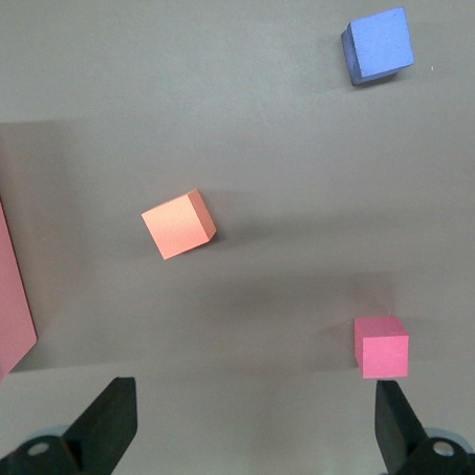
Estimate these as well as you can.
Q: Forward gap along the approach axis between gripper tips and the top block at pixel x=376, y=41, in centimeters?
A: 29 cm.
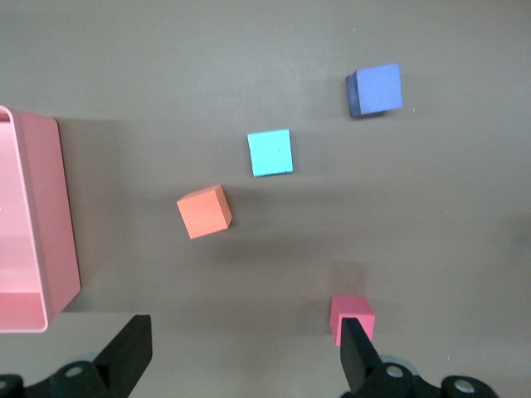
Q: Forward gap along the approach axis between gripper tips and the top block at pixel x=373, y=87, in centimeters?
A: 29 cm.
